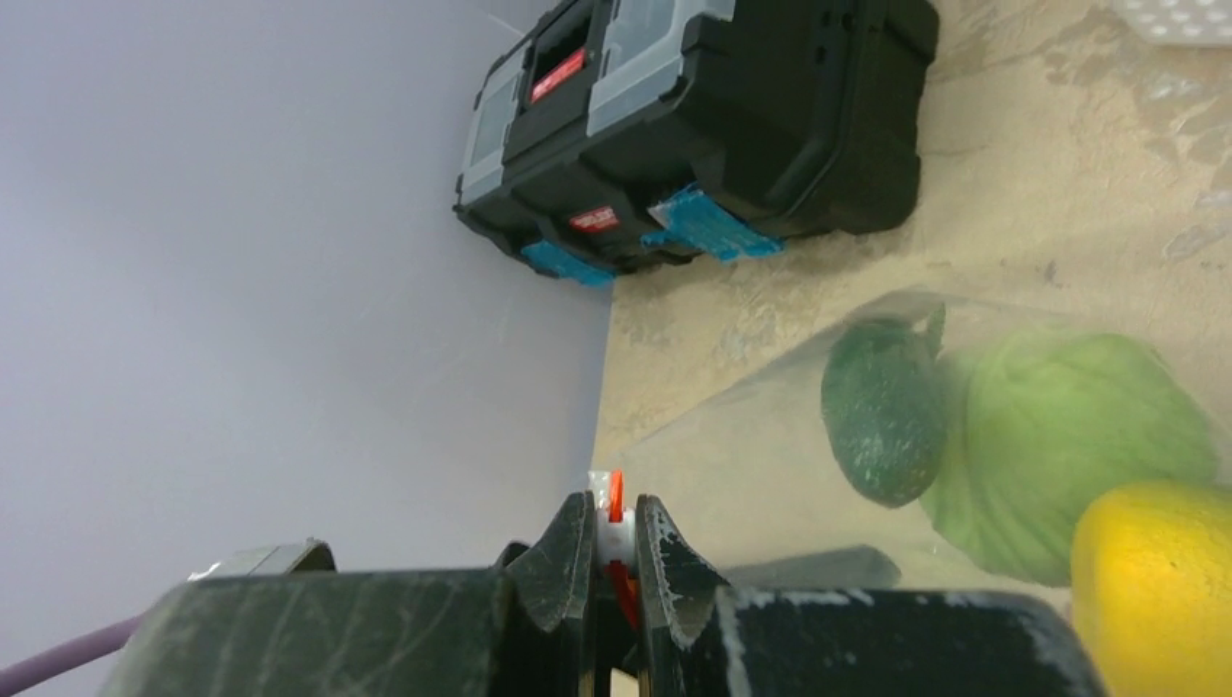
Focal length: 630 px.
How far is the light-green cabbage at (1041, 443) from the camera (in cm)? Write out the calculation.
Physical size ≈ 14.8 cm
Opposite edges: (932, 522), (1160, 358)
Apparent size = √((1160 - 932)² + (522 - 358)²) = 281 px
Depth = focal length × physical size / apparent size = 630 × 14.8 / 281 = 33.2 cm
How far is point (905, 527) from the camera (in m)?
0.402
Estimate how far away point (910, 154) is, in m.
0.435
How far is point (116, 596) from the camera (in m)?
0.497
